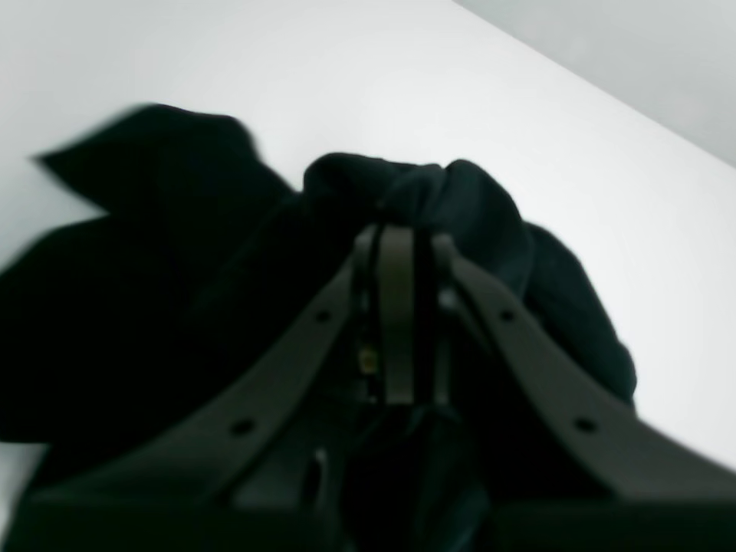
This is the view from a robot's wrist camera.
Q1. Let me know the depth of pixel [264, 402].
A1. 6.6cm

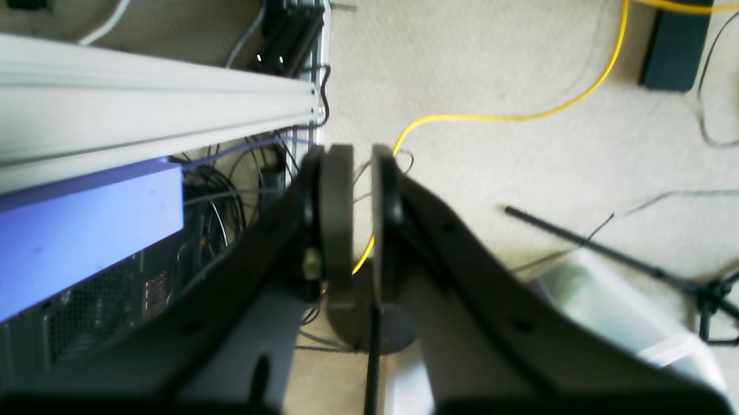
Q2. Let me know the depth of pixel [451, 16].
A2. 65.4cm

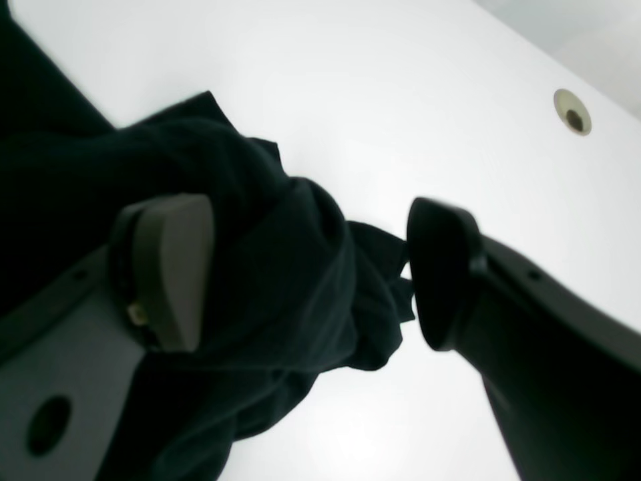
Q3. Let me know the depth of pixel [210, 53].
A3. 26.5cm

